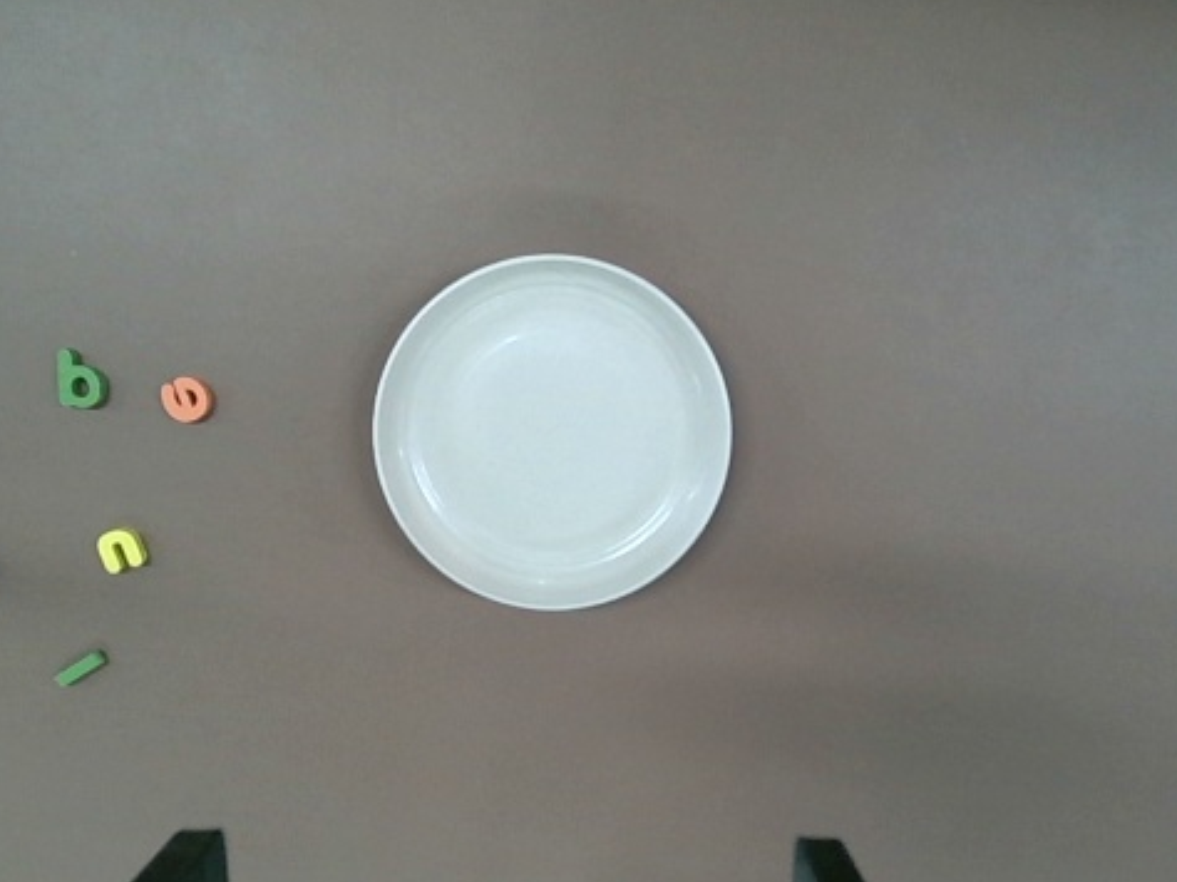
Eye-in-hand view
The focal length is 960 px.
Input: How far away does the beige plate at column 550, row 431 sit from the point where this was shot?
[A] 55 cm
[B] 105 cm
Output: [A] 55 cm
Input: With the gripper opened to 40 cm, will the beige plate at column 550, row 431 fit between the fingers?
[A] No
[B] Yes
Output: [B] Yes
